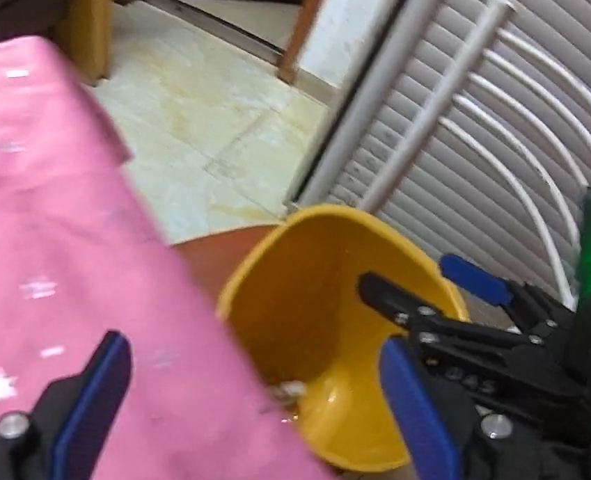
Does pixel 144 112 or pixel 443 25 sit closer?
pixel 443 25

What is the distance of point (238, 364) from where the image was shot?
18.2 cm

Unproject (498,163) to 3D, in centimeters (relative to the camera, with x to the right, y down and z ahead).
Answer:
(25.2, -9.2, 48.2)

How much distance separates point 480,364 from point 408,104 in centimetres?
73.0

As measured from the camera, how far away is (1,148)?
19.2cm

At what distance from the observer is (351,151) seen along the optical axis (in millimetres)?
946

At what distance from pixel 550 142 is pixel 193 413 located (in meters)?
0.46

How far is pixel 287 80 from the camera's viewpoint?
5.220 feet

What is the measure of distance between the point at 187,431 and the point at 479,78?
0.49 metres

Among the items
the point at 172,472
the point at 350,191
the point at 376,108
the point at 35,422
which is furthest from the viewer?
the point at 350,191

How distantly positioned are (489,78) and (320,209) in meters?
0.32

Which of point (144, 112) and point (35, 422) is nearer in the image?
point (35, 422)

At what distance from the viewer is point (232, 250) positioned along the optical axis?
1.986 ft

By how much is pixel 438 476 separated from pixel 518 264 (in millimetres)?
984

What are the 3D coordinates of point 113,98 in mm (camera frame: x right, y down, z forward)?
(-585, -464, 1252)

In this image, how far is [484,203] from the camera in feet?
2.85

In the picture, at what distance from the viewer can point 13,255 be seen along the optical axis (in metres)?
0.17

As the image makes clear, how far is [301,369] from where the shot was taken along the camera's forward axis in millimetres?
521

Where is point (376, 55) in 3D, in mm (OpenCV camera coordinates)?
(163, -354, 766)

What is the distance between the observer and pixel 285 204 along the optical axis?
44.82 inches

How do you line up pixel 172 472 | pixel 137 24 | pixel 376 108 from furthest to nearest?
pixel 137 24, pixel 376 108, pixel 172 472

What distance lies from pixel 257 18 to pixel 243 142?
2.833ft

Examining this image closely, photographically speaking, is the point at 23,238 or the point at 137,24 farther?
the point at 137,24
